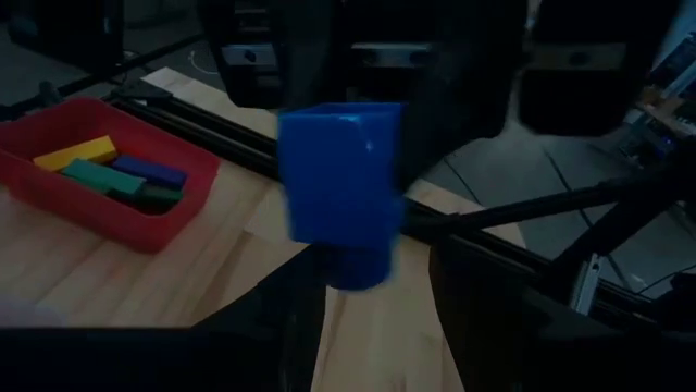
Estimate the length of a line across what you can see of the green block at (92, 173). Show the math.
Physical span ≈ 7.7 cm
Opposite edges: (68, 166), (139, 188)
Span in pixels = √((139 − 68)² + (188 − 166)²) = 74 px
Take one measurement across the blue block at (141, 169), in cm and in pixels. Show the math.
Physical span ≈ 8.0 cm
Opposite edges: (114, 162), (184, 182)
Span in pixels = √((184 − 114)² + (182 − 162)²) = 73 px
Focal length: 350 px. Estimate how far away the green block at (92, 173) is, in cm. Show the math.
Depth = focal length × physical span ÷ span in pixels = 350 × 7.7 ÷ 74 = 36.4 cm
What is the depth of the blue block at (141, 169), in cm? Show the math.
Depth = focal length × physical span ÷ span in pixels = 350 × 8.0 ÷ 73 = 38.4 cm
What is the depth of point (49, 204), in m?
0.36
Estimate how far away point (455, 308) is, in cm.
8.8
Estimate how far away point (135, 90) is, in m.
0.54
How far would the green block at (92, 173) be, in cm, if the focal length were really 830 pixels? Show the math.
Depth = focal length × physical span ÷ span in pixels = 830 × 7.7 ÷ 74 = 86.4 cm
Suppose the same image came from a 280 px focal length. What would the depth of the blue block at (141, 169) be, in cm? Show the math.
Depth = focal length × physical span ÷ span in pixels = 280 × 8.0 ÷ 73 = 30.7 cm
